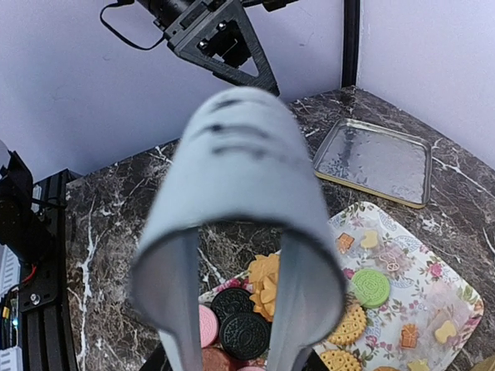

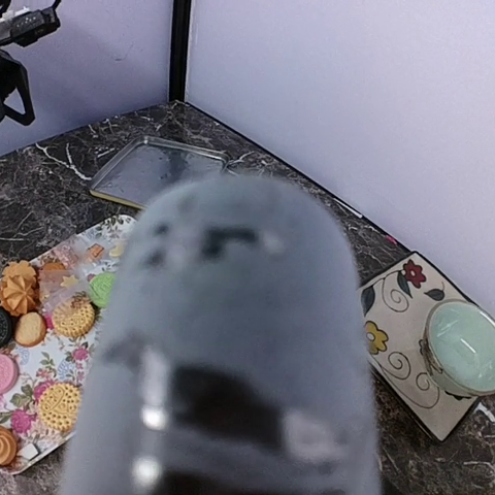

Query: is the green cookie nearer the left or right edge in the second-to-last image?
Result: Right
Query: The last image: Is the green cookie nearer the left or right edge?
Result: Left
